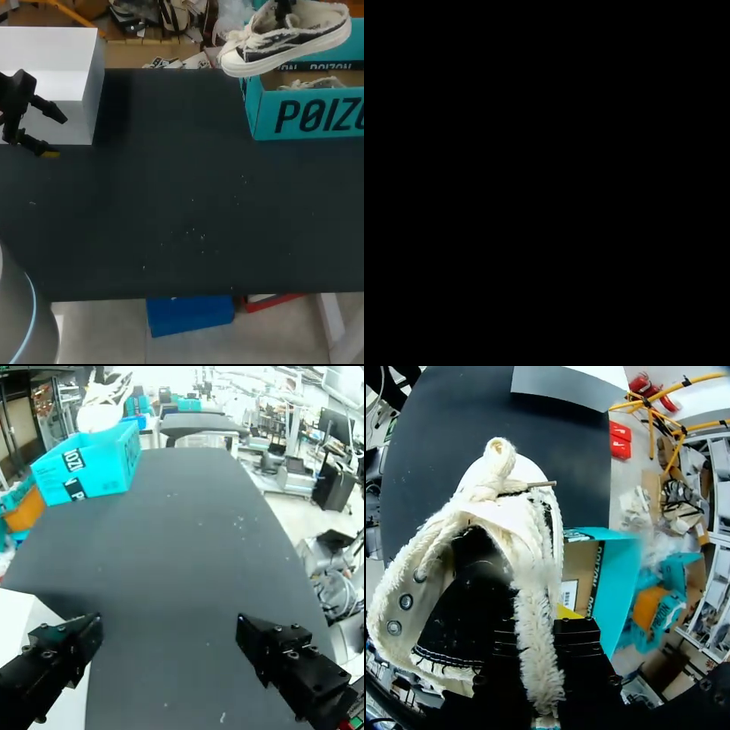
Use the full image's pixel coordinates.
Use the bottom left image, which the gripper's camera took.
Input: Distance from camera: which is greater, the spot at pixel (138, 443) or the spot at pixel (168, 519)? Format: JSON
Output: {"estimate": "spot at pixel (138, 443)"}
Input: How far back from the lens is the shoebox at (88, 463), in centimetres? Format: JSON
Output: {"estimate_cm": 42}
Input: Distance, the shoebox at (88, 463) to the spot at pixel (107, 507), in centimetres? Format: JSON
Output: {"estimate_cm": 14}
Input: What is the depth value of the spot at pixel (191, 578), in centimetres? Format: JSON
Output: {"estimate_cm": 31}
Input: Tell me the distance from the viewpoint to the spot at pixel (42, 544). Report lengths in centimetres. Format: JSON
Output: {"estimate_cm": 37}
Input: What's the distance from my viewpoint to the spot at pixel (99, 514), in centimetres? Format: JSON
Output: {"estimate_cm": 44}
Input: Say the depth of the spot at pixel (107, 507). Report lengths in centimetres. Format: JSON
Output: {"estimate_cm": 45}
